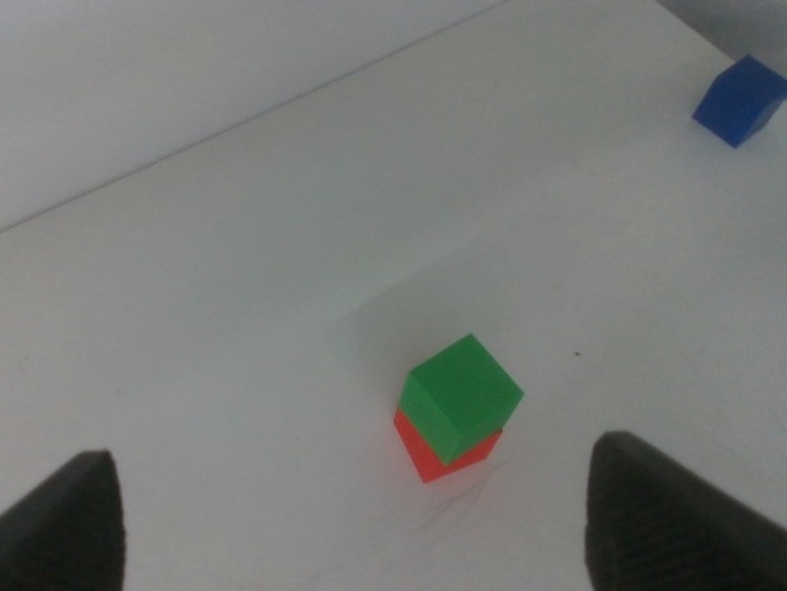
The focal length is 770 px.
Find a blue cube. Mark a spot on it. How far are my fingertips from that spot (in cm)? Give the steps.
Where the fingertips would meet: pixel (368, 495), depth ≈ 11.9 cm
Blue cube: pixel (743, 99), depth ≈ 70.0 cm
Ahead = object depth − fingertip depth = 70.0 − 11.9 = 58.1 cm
Right of the fingertips ≈ 35.7 cm
Down from the fingertips ≈ -21.9 cm
Total distance = √(ahead² + right² + down²) = √(58.1² + 35.7² + (-21.9)²) = 71.6 cm
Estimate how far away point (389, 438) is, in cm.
55.3
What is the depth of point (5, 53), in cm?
50.9
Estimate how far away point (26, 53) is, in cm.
51.6
